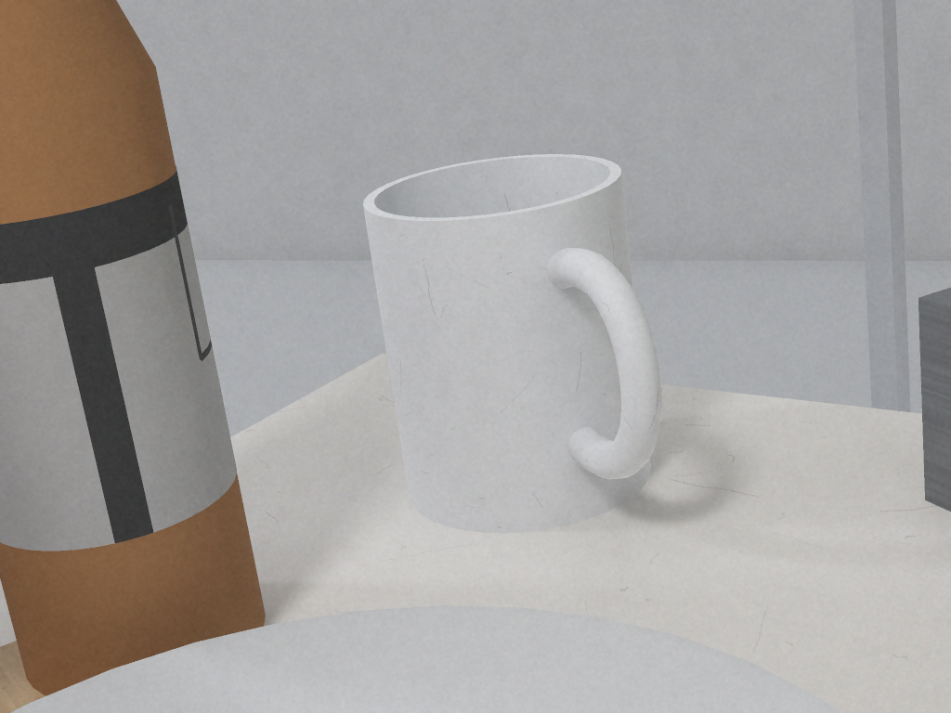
Depth estimate for the surface at (389, 160), please. Measure in cm.
approx. 355.8 cm

Depth estimate for the surface at (210, 232), please. Measure in cm.
approx. 386.2 cm

Depth estimate for the surface at (113, 434), please. Measure in cm.
approx. 32.5 cm

Depth estimate for the surface at (663, 390), please. Measure in cm.
approx. 48.7 cm

Depth estimate for the surface at (819, 369), please. Measure in cm.
approx. 259.6 cm

Depth estimate for the surface at (476, 224), please. Measure in cm.
approx. 37.4 cm

